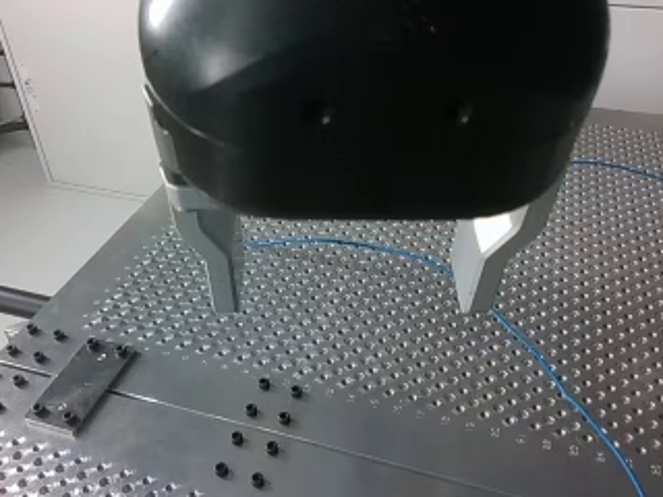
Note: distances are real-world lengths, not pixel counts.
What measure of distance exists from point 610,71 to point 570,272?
874mm

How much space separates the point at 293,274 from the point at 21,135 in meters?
2.09

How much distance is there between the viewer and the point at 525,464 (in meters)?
0.49

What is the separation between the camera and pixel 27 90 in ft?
6.16

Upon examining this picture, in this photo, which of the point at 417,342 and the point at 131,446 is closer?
the point at 131,446

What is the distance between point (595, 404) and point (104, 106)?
1.66 m

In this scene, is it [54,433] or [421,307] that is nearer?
[54,433]

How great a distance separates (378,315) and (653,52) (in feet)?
3.44

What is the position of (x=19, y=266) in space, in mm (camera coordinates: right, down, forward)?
(-884, 50, 1756)

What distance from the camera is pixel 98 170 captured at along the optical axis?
198.9 cm

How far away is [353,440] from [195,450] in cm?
12.7

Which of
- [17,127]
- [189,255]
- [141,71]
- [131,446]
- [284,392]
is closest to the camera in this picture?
[131,446]

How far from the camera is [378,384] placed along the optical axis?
1.815ft

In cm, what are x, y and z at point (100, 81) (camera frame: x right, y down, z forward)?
(-65.7, -47.4, 178.5)

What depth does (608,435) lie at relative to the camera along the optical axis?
1.665 feet

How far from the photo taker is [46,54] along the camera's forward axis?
1785 millimetres

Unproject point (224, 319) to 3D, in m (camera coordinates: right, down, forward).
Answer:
(-0.106, 0.071, 0.618)

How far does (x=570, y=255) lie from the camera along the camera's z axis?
27.64 inches

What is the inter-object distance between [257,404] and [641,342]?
0.36 m

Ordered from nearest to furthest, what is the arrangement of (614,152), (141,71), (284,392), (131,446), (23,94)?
(131,446) < (284,392) < (614,152) < (141,71) < (23,94)

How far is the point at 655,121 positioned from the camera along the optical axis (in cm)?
96.6

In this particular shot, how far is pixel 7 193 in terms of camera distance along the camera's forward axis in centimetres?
205.2

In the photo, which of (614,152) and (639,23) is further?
(639,23)
